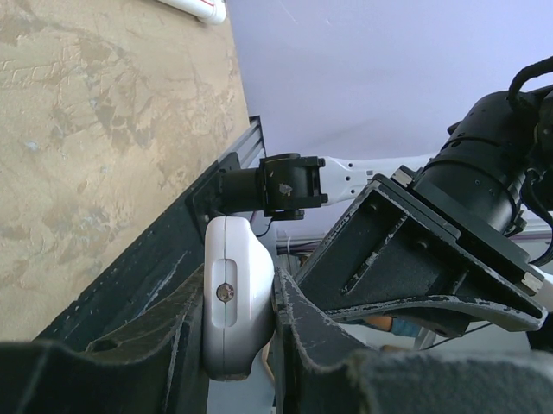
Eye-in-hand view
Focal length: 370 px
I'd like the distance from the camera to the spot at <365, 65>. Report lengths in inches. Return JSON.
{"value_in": 28}
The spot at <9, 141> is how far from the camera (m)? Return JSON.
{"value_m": 0.22}
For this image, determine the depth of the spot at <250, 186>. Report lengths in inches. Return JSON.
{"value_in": 20}
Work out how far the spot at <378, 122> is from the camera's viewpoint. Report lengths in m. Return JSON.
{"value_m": 0.75}
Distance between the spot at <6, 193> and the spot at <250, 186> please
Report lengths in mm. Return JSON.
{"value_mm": 320}
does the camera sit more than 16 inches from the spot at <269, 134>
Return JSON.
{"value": true}
